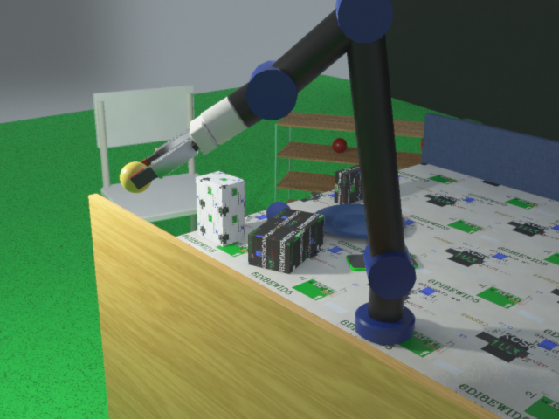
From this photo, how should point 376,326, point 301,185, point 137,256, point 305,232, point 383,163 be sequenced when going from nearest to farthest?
point 383,163
point 376,326
point 137,256
point 305,232
point 301,185

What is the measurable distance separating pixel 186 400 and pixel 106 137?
164.3cm

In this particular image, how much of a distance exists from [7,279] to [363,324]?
2275mm

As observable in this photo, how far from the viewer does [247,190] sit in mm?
4239

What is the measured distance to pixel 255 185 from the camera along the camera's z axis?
4.332 m

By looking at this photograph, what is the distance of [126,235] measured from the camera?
144.7cm

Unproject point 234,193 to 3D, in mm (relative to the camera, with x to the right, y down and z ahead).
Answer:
(-107, -38, 1651)

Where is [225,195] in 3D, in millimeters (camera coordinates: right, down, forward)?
(-126, -34, 1633)

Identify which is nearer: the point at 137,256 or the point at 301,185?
the point at 137,256

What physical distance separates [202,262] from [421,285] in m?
0.518

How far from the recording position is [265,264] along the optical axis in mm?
1557

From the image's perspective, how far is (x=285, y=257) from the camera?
1.527 meters

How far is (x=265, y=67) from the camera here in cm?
115.8

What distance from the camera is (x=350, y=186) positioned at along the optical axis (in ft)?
6.355

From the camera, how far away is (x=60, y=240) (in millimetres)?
3504

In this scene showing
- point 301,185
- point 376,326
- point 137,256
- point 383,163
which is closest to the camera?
point 383,163

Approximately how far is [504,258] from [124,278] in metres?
0.873

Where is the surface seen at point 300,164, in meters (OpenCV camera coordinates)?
(0.140, -0.308, 4.752)

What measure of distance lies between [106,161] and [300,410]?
1.951 m

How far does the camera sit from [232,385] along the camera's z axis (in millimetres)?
1259

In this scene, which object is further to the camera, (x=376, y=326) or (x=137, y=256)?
(x=137, y=256)

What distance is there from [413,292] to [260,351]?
439mm
